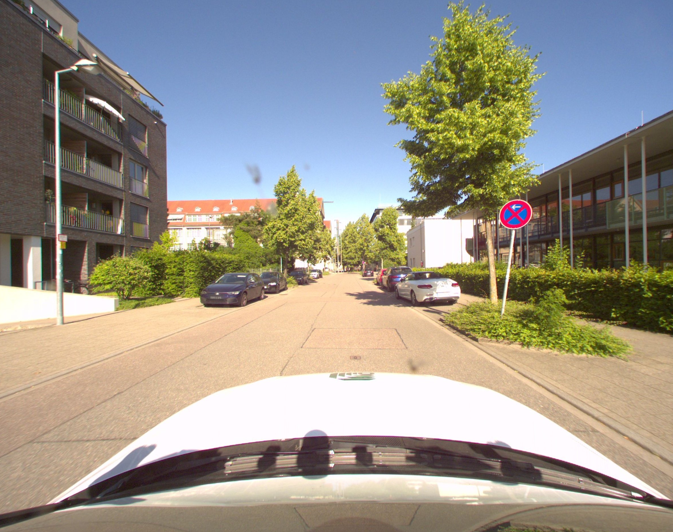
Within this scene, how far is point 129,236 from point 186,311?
39.7 feet

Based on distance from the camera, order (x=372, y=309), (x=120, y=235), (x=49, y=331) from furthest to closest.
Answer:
(x=120, y=235) > (x=372, y=309) > (x=49, y=331)

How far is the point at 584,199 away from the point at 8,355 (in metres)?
31.3

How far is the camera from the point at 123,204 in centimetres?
1852

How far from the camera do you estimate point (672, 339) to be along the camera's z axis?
4826 millimetres

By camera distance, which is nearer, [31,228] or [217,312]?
[217,312]

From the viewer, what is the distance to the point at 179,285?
15835mm

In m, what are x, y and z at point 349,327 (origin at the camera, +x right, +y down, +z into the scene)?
(0.37, 1.62, 7.34)

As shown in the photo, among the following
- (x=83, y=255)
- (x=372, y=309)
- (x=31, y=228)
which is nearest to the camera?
(x=372, y=309)

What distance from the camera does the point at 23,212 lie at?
13.0 metres

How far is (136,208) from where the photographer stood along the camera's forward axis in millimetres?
19672

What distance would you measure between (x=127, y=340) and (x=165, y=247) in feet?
43.8

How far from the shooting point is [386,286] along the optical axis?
18873mm

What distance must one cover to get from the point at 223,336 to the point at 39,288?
13117 mm

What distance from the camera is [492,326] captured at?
18.1 ft

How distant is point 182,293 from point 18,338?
30.7 feet

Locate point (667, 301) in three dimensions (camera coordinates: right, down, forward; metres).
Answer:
(6.73, 0.72, 5.30)

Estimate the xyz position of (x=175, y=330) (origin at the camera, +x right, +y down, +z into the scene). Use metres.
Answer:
(-4.34, 1.71, 7.65)

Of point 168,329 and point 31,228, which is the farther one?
point 31,228

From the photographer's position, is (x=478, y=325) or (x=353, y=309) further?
(x=353, y=309)

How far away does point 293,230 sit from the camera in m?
21.0

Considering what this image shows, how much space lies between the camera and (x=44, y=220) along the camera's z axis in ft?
45.4

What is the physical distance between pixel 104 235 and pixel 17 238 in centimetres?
356
